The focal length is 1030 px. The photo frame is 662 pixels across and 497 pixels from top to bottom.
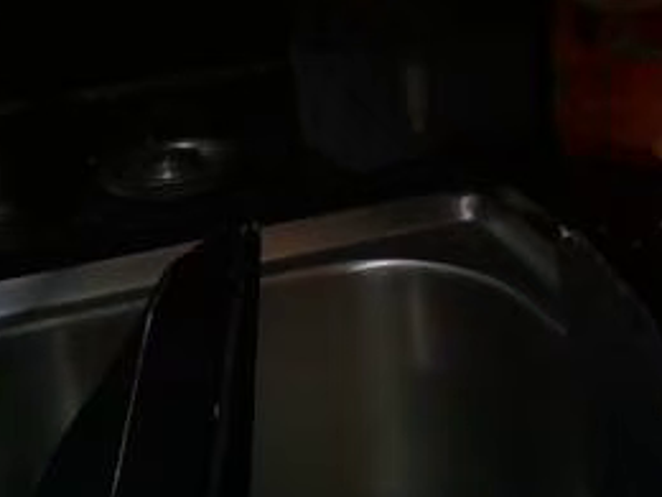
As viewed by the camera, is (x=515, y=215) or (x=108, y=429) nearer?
(x=108, y=429)

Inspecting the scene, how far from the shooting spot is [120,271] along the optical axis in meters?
0.505

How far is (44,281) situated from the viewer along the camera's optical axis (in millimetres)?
501

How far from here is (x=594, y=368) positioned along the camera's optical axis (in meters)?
0.096

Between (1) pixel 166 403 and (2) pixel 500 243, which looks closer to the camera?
(1) pixel 166 403

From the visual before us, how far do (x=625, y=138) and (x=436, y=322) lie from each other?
13.0 cm

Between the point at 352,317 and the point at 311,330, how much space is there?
0.068 feet

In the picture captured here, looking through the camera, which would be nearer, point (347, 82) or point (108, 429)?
point (108, 429)

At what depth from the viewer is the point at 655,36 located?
1.545 feet

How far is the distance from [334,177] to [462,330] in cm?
11.6

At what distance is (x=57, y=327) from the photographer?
486 millimetres

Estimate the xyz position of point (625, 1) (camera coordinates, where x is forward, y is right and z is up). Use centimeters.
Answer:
(47.2, 13.9, 11.7)

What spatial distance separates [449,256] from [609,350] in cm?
41.6

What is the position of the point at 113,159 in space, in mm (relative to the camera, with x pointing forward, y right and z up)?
(569, -123, 50)

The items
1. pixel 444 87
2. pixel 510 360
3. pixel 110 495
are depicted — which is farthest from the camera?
pixel 444 87

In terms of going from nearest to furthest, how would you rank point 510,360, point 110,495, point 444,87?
point 110,495
point 510,360
point 444,87

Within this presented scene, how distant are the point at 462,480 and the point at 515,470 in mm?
37

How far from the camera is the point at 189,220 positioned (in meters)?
0.524

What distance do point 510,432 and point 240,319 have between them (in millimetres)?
405

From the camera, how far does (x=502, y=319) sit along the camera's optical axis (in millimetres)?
479

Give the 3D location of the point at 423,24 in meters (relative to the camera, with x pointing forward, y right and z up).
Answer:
(0.526, 0.048, 0.118)

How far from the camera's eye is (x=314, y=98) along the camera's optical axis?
1.829 feet

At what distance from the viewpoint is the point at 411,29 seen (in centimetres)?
52.5
